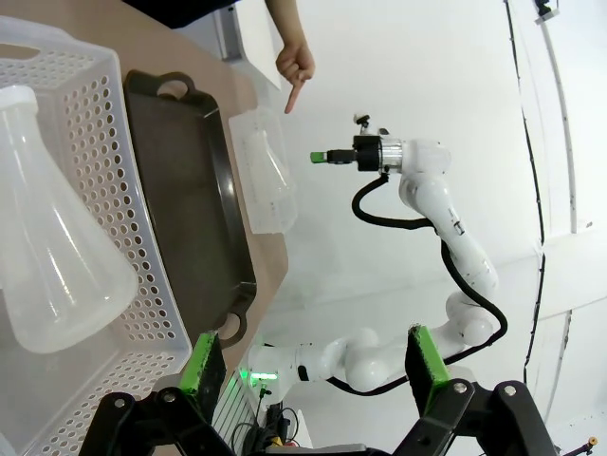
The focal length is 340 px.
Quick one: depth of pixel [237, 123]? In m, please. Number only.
0.71
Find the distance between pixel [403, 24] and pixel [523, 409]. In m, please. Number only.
1.73
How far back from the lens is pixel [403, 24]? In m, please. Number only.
1.39
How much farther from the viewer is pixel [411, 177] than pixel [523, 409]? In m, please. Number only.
0.70
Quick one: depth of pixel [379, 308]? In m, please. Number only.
1.86
